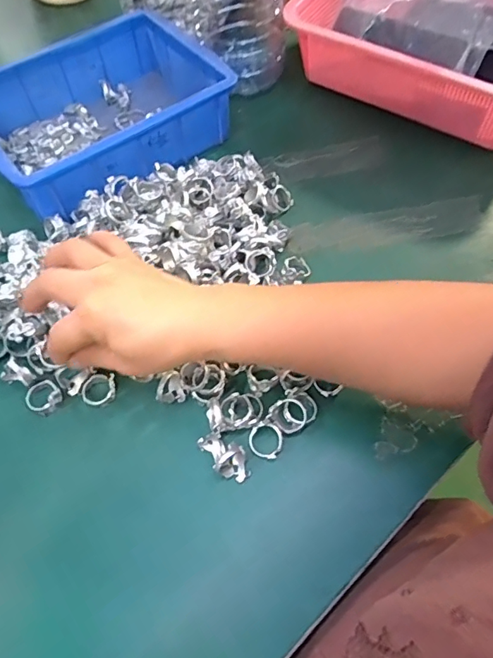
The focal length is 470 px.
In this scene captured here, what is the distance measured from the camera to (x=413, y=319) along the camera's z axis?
28.3 cm

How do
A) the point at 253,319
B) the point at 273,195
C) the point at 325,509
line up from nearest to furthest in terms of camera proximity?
the point at 253,319 < the point at 325,509 < the point at 273,195

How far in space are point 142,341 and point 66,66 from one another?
393mm

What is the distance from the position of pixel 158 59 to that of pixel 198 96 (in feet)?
0.47

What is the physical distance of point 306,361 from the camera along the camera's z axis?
0.30 metres

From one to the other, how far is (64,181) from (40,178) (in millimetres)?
24

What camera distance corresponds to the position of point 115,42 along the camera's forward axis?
1.729 ft

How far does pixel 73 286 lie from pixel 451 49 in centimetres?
44.0

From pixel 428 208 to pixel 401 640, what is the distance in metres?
0.38

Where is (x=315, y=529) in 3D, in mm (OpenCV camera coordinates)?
(47, 139, 325)

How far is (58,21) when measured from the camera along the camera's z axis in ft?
2.31

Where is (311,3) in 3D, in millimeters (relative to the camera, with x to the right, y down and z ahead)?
(77, -383, 553)

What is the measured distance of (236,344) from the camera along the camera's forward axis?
0.972 ft

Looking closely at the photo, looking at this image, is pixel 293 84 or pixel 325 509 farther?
pixel 293 84

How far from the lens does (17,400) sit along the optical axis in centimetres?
37.3

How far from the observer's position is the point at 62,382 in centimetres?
37.0

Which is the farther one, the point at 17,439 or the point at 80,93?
the point at 80,93

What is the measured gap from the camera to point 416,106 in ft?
1.62

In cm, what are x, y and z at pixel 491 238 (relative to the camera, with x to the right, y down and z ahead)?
(23.2, -8.5, 44.4)

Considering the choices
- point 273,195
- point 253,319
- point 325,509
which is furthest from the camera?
point 273,195

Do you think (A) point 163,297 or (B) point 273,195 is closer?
(A) point 163,297

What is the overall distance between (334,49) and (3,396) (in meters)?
0.46

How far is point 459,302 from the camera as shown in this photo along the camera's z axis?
0.954ft
